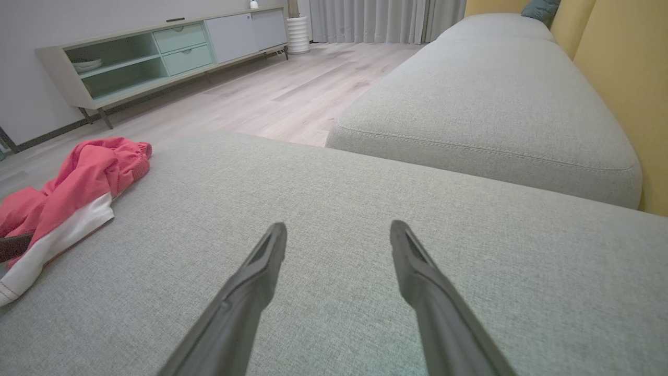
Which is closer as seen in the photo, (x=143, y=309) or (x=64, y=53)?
(x=143, y=309)

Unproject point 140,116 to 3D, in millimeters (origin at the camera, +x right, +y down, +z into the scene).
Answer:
(-1377, -657, 1786)

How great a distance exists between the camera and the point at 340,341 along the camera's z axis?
0.161 metres

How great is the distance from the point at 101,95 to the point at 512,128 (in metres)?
2.289

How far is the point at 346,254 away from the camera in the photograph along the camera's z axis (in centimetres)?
21.3

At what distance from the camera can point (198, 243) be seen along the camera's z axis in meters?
0.242

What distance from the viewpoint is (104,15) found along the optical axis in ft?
5.423

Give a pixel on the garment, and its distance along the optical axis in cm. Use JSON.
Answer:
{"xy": [78, 177], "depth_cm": 27.2}

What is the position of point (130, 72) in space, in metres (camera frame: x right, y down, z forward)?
(-1.466, -0.985, 1.787)

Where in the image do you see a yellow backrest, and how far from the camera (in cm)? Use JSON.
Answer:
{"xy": [616, 78], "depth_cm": 57.6}

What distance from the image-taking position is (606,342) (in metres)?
0.144

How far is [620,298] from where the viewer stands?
0.164 m

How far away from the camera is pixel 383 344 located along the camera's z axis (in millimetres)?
157

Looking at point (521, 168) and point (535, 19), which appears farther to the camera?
point (535, 19)

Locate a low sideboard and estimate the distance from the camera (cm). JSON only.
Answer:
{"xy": [156, 47], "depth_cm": 173.8}

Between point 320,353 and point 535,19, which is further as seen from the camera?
point 535,19

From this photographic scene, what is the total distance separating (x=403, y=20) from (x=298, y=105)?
2333 millimetres

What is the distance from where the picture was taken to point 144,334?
18.0 centimetres

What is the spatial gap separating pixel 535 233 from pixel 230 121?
64.90 inches

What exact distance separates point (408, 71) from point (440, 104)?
0.291 metres
